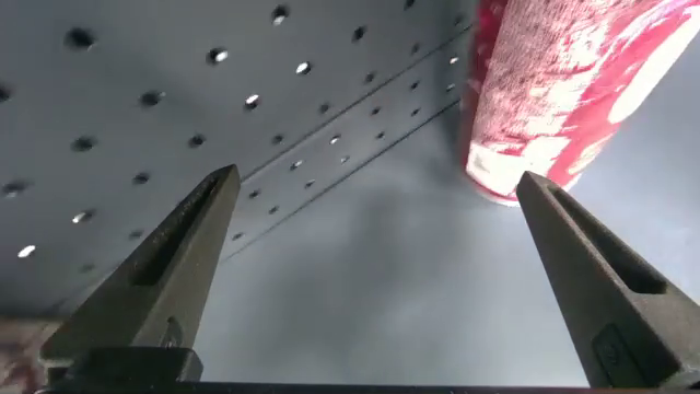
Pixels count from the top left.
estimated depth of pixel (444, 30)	16.6cm
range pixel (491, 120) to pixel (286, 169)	10.0cm
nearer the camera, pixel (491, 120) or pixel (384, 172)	pixel (491, 120)
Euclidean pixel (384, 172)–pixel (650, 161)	14.5cm
